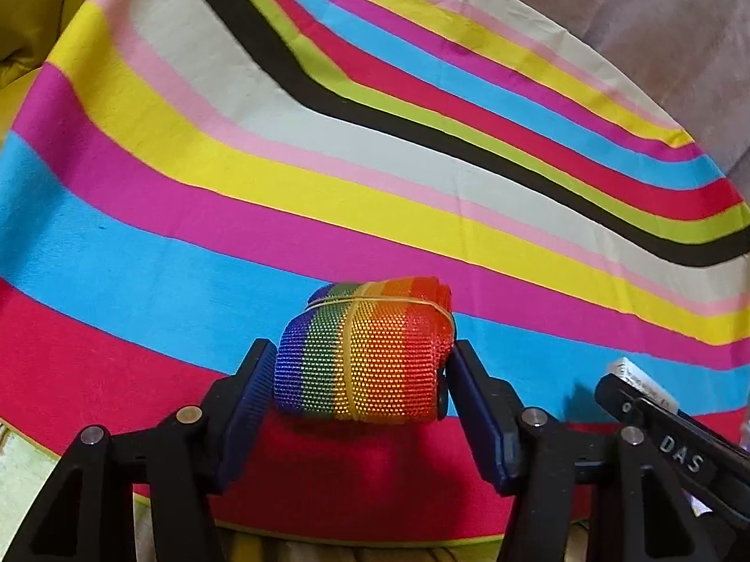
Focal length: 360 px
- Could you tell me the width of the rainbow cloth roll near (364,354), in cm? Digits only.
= 5.5
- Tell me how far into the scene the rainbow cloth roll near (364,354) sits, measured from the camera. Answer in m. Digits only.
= 0.104
